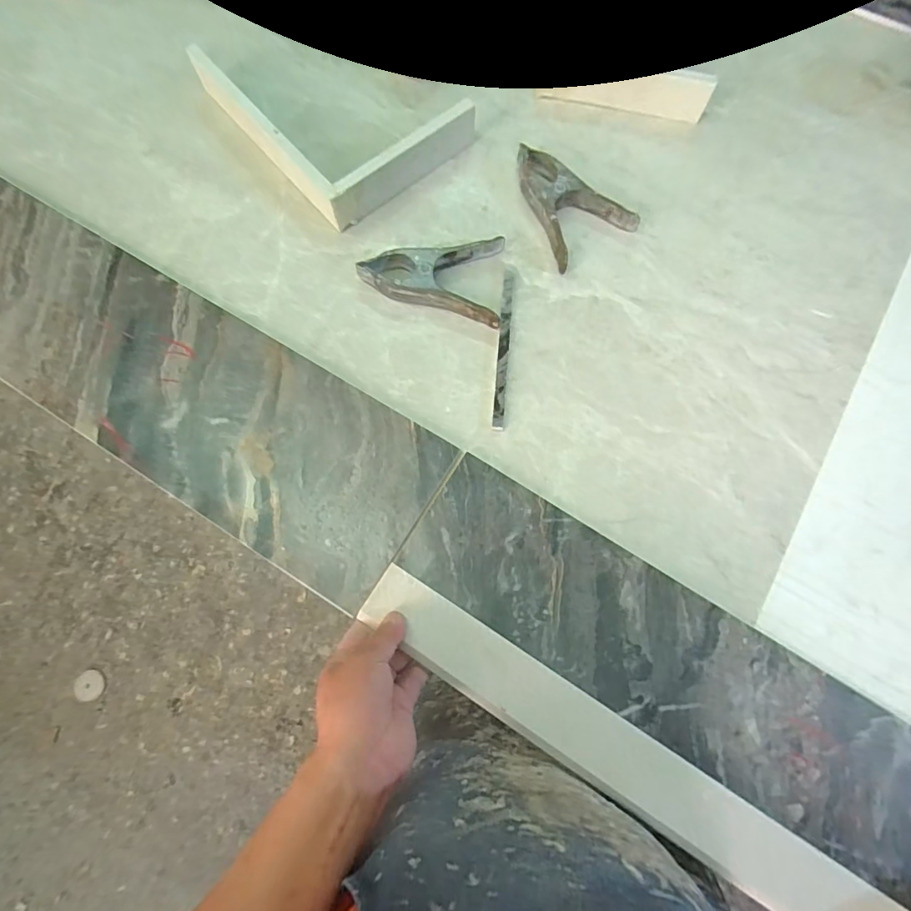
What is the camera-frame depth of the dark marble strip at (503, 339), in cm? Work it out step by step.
Edges: (509, 268), (497, 429)
Actual size across the view: about 17.6 cm
Size in the image = sqrt((509 - 497)^2 + (429 - 268)^2) = 161 px
Focal length: about 470 px
Depth = focal length * actual size / size in the image = 470 * 17.6 / 161 = 51.4 cm
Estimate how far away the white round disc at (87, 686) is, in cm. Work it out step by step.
Edges: (89, 669), (89, 702)
Actual size across the view: about 8.6 cm
Size in the image = 702 - 669 = 33 px
Depth = focal length * actual size / size in the image = 470 * 8.6 / 33 = 122.5 cm
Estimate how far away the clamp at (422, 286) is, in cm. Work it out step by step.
Edges: (356, 265), (499, 325)
Actual size across the view: about 17.4 cm
Size in the image = sqrt((499 - 356)^2 + (325 - 265)^2) = 155 px
Depth = focal length * actual size / size in the image = 470 * 17.4 / 155 = 52.8 cm
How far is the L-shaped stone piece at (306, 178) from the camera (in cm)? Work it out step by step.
Edges: (187, 56), (476, 114)
Actual size across the view: about 35.9 cm
Size in the image = sqrt((476 - 187)^2 + (114 - 56)^2) = 295 px
Depth = focal length * actual size / size in the image = 470 * 35.9 / 295 = 57.2 cm
